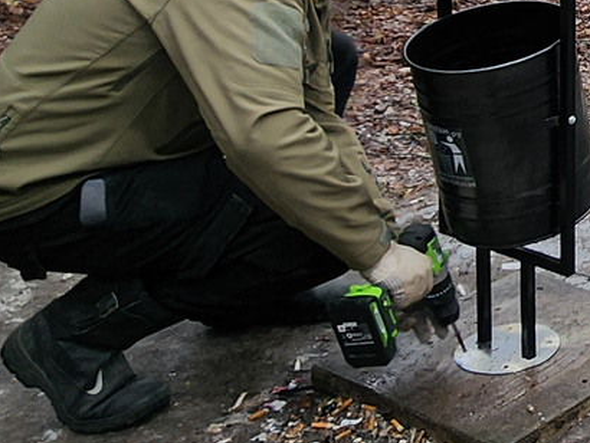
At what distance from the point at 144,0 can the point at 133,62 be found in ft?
0.49

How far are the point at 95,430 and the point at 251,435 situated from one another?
38 centimetres

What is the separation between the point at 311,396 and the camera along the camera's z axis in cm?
358

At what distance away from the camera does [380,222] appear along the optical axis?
314cm

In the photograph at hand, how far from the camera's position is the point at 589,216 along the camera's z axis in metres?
4.53

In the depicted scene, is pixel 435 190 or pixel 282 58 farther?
pixel 435 190

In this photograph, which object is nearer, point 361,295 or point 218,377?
point 361,295

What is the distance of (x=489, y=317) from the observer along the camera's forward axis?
11.7 feet

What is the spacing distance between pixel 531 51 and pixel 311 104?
1.91 ft

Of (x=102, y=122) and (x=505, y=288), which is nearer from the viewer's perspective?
(x=102, y=122)

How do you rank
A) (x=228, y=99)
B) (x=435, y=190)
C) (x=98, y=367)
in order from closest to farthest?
(x=228, y=99)
(x=98, y=367)
(x=435, y=190)

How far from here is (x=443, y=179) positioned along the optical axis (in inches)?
130

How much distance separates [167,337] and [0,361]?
45 centimetres

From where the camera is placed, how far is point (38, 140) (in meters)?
3.23

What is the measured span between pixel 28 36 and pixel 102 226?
0.48 metres

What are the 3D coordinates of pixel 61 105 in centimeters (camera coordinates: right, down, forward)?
(-53, -27, 322)

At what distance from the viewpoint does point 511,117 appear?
10.3 ft

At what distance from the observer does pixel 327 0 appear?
3.35m

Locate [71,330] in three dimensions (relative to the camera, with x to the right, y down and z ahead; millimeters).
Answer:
(-537, 260, 3432)

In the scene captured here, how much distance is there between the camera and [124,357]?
3.63m

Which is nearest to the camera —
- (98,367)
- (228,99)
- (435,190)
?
(228,99)

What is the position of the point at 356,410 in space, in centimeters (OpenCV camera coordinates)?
(15, 47, 347)

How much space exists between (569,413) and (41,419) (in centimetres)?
132
